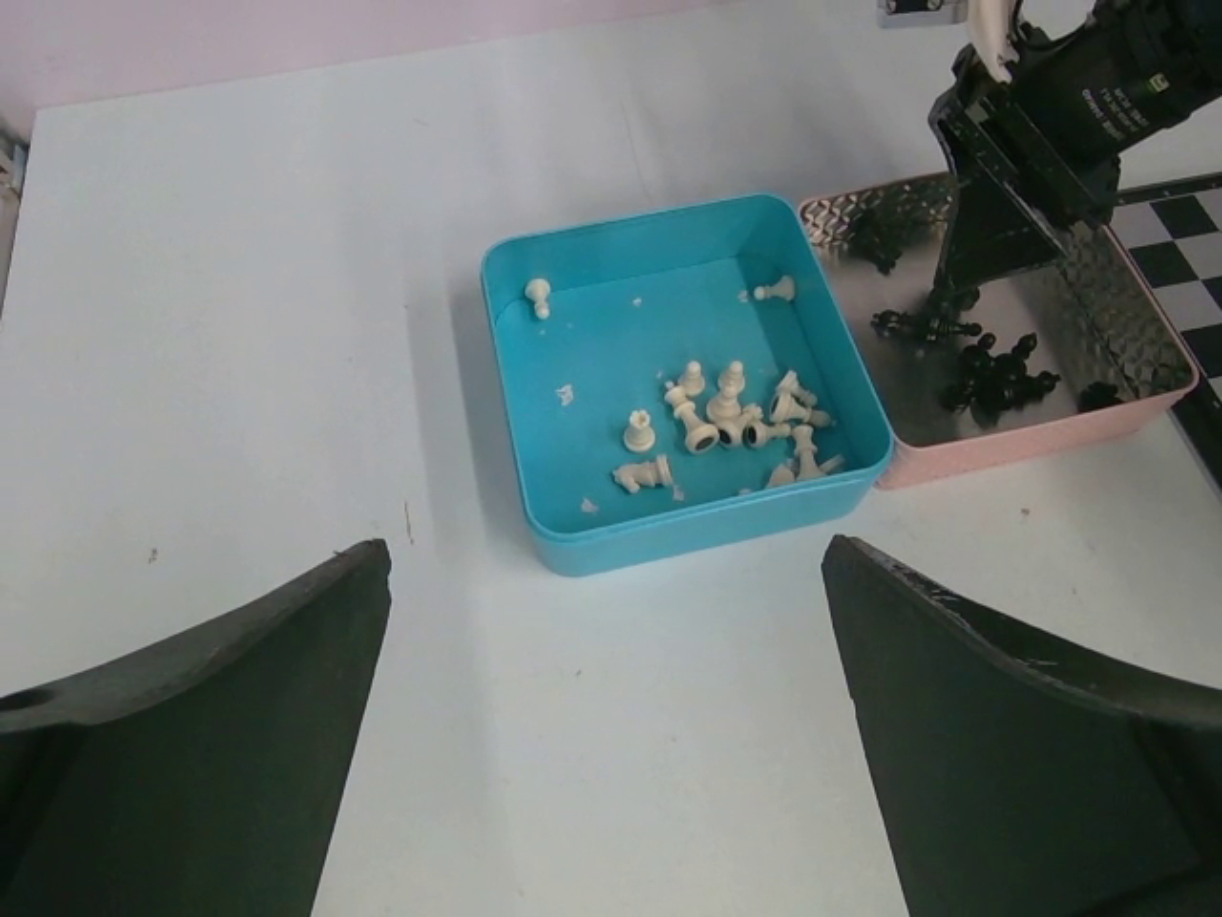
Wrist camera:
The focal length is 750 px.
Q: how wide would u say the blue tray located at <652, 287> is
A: 7.7 inches
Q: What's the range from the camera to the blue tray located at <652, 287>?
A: 18.5 inches
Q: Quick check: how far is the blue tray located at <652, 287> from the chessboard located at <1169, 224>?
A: 13.1 inches
